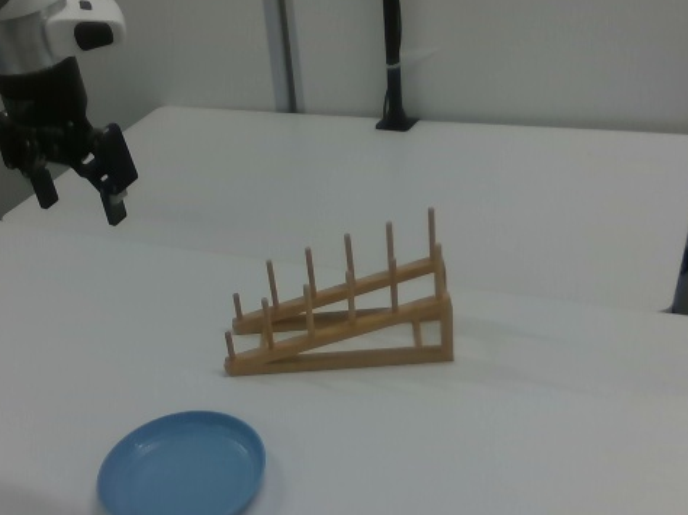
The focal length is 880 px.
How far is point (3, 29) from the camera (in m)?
0.731
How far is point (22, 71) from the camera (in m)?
0.755
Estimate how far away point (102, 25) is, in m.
0.760
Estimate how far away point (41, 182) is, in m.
0.896
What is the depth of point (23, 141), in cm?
88.5
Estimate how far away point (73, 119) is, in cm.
80.3
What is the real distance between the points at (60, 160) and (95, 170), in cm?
3.9
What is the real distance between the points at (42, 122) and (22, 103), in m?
0.024
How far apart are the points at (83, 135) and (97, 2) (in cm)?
11.9
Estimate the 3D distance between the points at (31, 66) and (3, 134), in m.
0.129
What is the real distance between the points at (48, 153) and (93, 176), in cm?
5.4
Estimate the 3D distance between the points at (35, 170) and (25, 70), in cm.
14.3
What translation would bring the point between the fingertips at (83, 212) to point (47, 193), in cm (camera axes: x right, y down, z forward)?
-4.0, -2.1, 1.1
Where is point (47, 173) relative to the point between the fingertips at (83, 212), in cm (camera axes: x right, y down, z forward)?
-3.8, -4.1, 0.4
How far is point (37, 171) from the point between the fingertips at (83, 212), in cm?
6.1
